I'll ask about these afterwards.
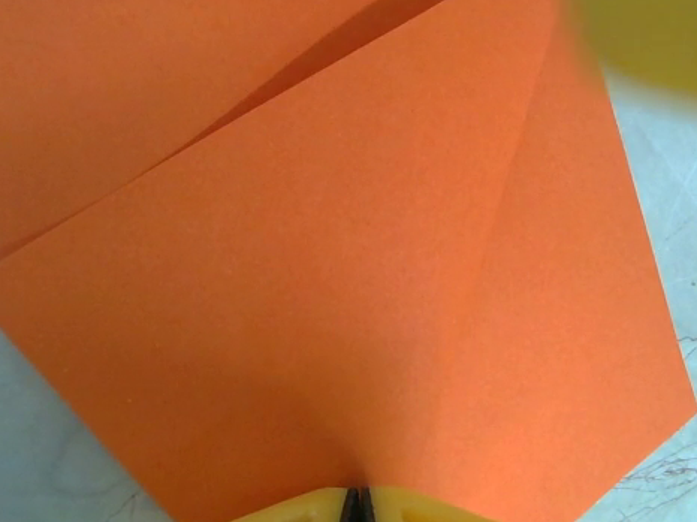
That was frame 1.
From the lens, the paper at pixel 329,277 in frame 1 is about 3.3 inches away.
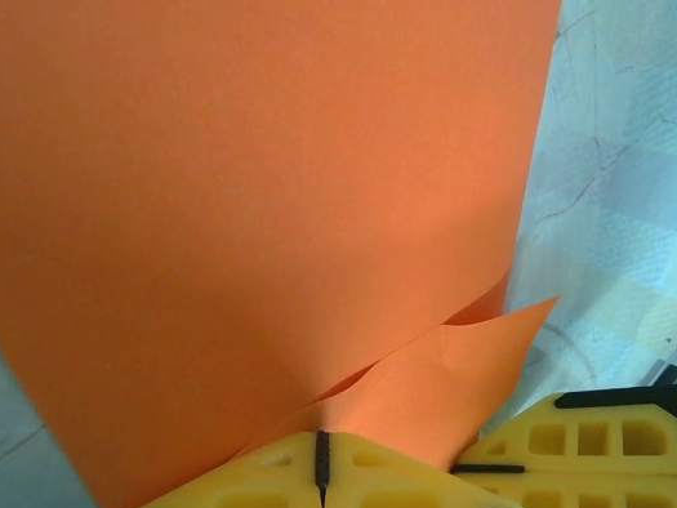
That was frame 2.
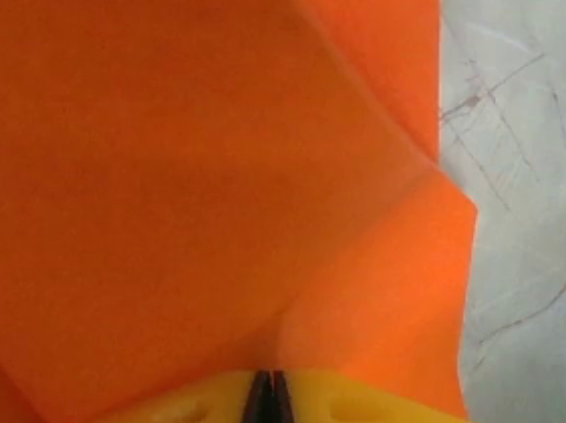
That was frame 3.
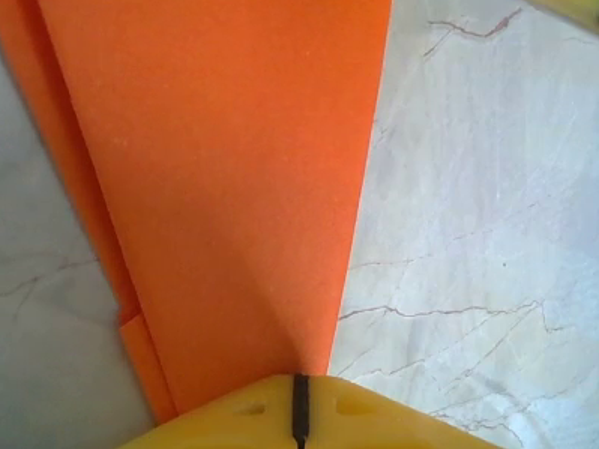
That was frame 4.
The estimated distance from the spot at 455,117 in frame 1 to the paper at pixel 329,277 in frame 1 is 1.2 inches.
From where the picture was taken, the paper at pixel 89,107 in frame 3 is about 2.4 inches away.
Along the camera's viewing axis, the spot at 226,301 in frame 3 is 3.3 inches out.
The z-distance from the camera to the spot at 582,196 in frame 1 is 4.1 inches.
